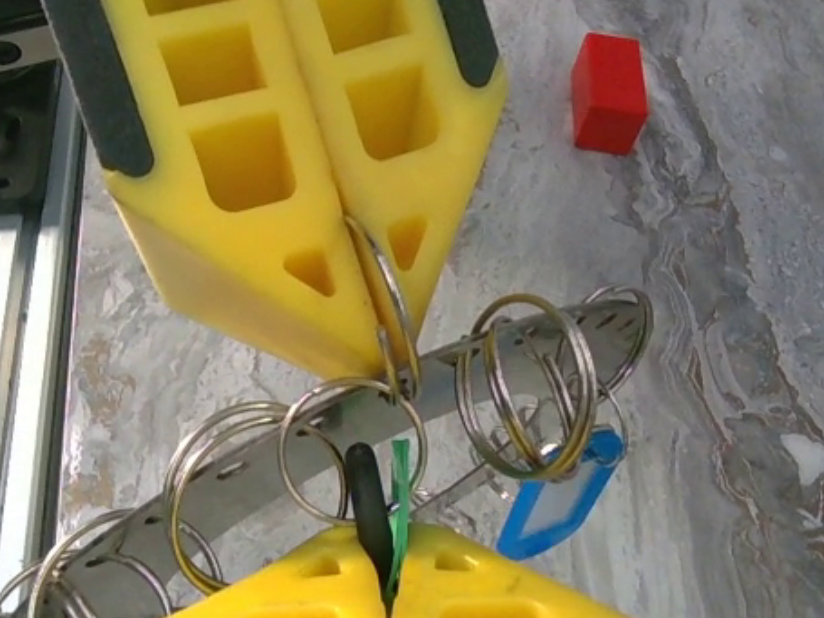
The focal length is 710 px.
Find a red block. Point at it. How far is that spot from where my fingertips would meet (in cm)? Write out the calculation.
Where the fingertips would meet: at (388, 567), depth ≈ 9.3 cm
Red block: at (609, 98), depth ≈ 35.2 cm
Ahead = object depth − fingertip depth = 35.2 − 9.3 = 25.9 cm
Right of the fingertips ≈ 11.3 cm
Down from the fingertips ≈ -13.6 cm
Total distance = √(ahead² + right² + down²) = √(25.9² + 11.3² + (-13.6)²) = 31.4 cm
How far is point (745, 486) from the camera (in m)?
0.277
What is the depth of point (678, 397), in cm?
29.7
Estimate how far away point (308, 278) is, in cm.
8.6
